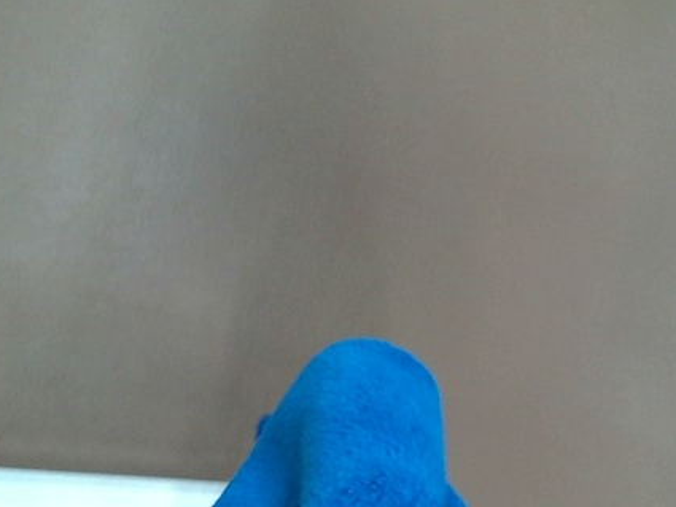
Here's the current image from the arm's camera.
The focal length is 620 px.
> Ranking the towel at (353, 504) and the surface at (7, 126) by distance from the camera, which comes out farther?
The more distant is the surface at (7, 126).
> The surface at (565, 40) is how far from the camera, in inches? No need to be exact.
The surface at (565, 40) sits about 21 inches away.
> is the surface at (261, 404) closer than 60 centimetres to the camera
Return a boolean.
true
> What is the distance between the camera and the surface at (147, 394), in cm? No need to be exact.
I'd say 33 centimetres.
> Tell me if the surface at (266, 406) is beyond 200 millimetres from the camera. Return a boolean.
true
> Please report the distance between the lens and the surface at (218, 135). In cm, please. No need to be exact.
Close to 40 centimetres.
